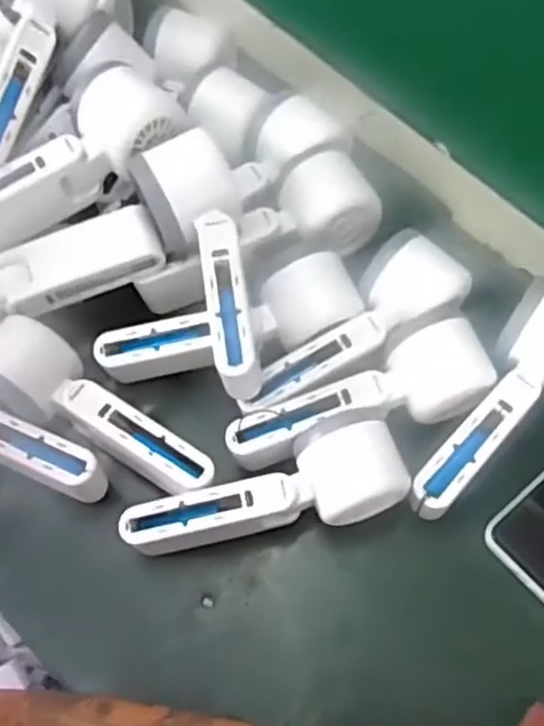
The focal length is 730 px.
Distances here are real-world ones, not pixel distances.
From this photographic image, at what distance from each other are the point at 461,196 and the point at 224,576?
315mm

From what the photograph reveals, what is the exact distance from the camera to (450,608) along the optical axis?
16.24 inches

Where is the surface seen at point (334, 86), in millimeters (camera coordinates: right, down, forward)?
(50, -209, 593)

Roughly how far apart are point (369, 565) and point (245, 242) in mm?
219

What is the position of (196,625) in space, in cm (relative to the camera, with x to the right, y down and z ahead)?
(-4.5, 15.8, 42.0)

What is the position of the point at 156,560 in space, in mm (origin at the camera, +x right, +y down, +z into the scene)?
(-70, 122, 433)

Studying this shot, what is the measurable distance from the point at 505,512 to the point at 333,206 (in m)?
0.221

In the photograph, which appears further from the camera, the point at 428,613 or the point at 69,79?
the point at 69,79

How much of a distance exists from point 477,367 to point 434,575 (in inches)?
5.03

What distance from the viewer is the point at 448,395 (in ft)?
1.428

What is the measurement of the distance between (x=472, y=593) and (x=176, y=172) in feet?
1.000

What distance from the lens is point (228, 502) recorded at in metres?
0.415

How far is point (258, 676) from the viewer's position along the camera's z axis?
40.5 centimetres

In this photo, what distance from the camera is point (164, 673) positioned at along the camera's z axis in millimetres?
411

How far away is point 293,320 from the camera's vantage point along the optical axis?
1.502 ft

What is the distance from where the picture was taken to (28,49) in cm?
47.9

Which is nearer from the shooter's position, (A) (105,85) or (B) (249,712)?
(B) (249,712)

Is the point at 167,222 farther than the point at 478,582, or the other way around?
the point at 167,222

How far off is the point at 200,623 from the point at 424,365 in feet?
0.676

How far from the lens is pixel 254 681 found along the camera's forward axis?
1.323 ft

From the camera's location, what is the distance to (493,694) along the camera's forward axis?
1.278 ft
